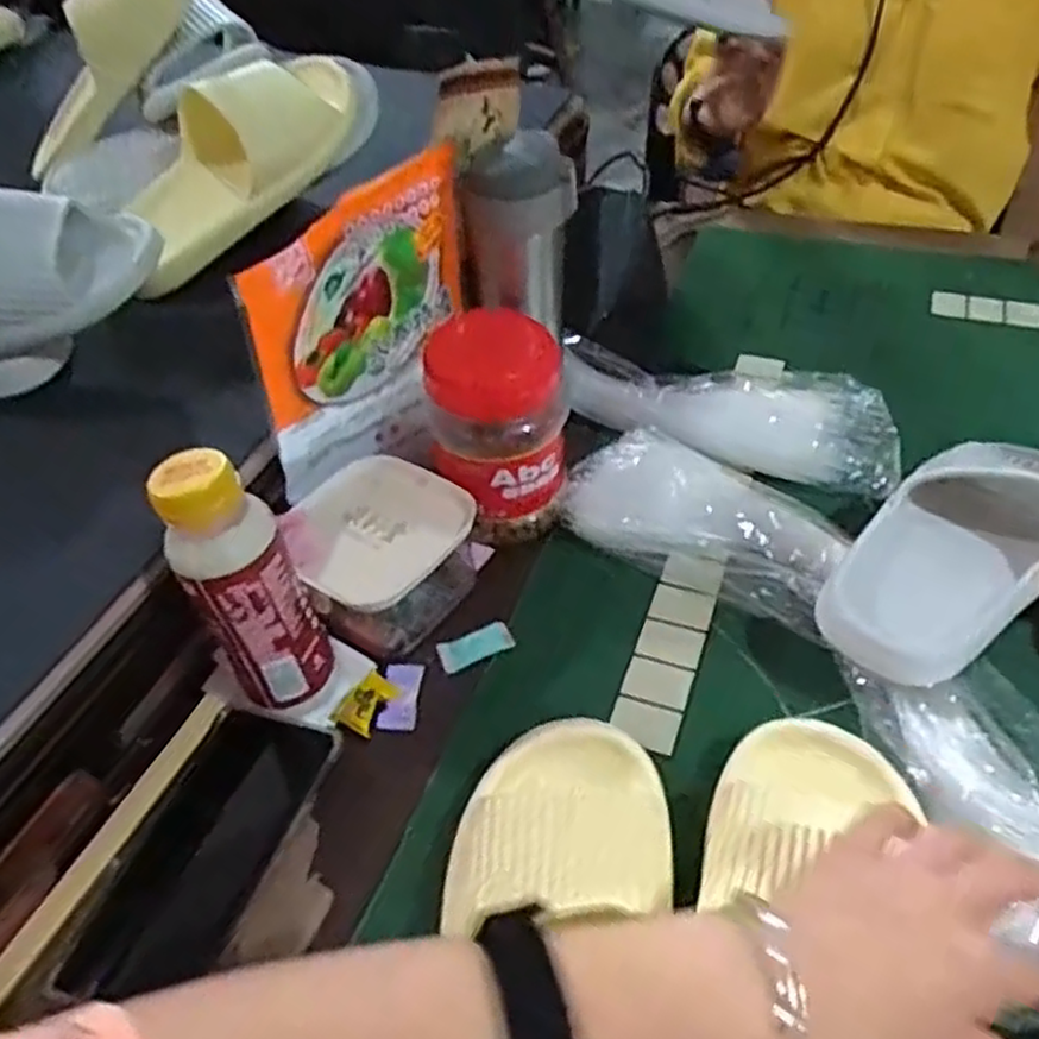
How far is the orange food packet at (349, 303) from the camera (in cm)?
56.1
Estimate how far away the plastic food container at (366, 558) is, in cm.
57.3
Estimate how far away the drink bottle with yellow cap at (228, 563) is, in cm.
47.5
